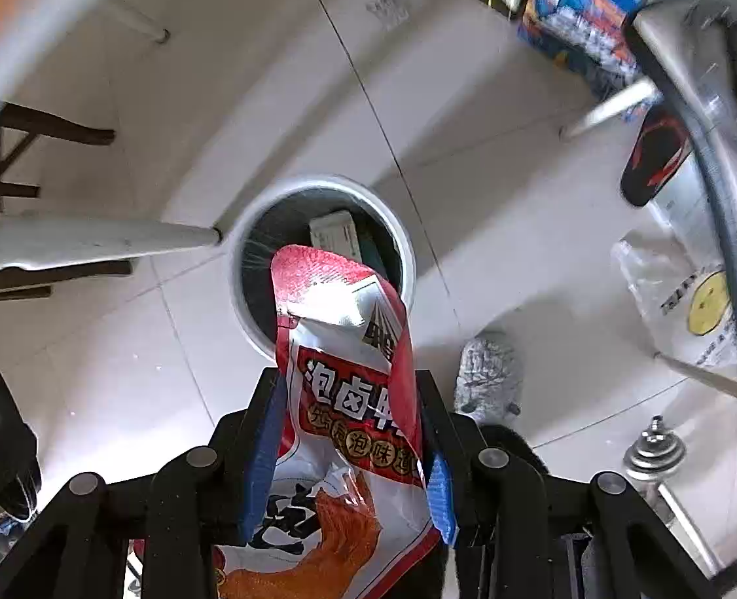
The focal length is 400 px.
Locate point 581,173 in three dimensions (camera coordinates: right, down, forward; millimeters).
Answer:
(395, -226, 643)

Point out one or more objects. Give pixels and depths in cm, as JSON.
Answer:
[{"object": "snack bag", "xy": [343, 422], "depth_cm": 10.5}, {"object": "pale flat box", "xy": [333, 232], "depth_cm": 60.6}, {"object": "trash bin", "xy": [251, 252], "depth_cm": 53.3}, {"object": "white table leg", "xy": [74, 239], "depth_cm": 39.8}]

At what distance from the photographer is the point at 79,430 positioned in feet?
3.232

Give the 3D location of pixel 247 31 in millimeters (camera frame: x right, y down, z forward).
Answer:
(-263, -590, 720)

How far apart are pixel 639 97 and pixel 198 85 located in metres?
0.851

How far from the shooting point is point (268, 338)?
519 mm

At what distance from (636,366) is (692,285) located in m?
0.209

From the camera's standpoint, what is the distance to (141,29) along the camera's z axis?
0.671m

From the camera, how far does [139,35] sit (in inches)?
30.30

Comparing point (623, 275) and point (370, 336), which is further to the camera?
point (623, 275)

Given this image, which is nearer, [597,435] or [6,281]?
[6,281]

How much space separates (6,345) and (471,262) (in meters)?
1.573

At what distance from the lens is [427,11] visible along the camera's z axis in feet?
2.125

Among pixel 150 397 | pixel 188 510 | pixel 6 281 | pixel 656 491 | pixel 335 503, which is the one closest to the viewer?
pixel 188 510

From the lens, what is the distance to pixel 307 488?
9.9cm

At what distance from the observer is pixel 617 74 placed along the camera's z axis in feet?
1.615

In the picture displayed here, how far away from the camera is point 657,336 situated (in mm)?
595

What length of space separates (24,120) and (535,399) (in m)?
1.175
